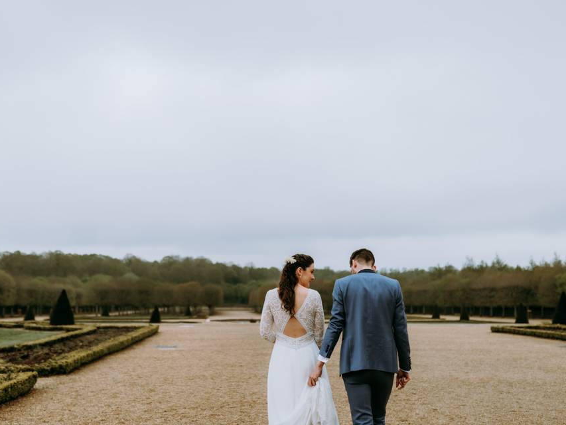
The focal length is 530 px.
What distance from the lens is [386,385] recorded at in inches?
163

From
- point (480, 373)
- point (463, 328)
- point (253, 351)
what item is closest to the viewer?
point (480, 373)

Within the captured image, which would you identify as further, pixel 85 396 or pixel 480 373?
pixel 480 373

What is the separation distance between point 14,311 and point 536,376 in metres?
56.8

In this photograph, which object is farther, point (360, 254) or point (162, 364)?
point (162, 364)

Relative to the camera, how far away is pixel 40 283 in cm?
5433

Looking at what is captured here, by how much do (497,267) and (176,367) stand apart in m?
67.1

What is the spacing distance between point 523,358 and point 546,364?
1.15 m

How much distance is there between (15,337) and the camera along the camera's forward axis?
63.6 ft

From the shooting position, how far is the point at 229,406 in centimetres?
777

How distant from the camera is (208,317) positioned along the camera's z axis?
5064 centimetres

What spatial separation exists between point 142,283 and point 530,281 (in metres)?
37.5

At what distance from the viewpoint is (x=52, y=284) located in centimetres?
5658

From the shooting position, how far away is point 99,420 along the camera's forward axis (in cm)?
685

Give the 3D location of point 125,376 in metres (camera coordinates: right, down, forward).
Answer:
(-3.20, 3.33, 10.70)

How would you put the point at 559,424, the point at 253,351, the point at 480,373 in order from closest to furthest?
the point at 559,424 < the point at 480,373 < the point at 253,351

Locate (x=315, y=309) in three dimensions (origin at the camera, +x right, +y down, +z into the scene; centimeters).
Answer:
(29, 87, 478)

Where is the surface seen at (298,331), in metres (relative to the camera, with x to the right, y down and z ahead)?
(0.15, 1.08, 4.83)

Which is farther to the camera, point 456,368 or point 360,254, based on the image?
point 456,368

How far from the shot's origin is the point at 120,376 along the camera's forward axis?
10781 mm

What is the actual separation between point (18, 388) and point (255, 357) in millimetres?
6919

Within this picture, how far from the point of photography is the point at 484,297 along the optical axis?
156ft

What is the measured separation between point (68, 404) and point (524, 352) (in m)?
13.0
